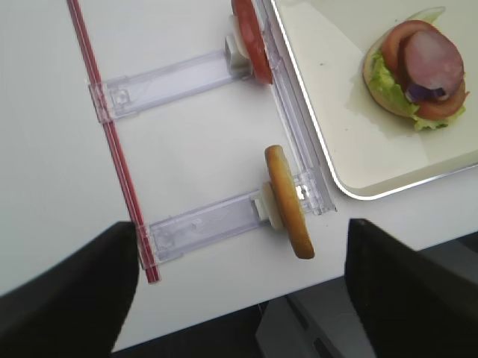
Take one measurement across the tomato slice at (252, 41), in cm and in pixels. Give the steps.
Real span ≈ 1.6 cm
Opposite edges: (243, 44), (262, 39)
Apparent span = sqrt((262 - 243)^2 + (44 - 39)^2) = 20 px
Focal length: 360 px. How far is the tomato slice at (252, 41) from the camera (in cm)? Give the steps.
Depth = focal length * real span / apparent span = 360 * 1.6 / 20 = 28.8 cm
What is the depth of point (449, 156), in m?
0.35
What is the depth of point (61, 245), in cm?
33.9
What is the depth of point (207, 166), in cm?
34.7
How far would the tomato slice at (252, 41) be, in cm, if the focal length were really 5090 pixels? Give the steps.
Depth = focal length * real span / apparent span = 5090 * 1.6 / 20 = 407.2 cm
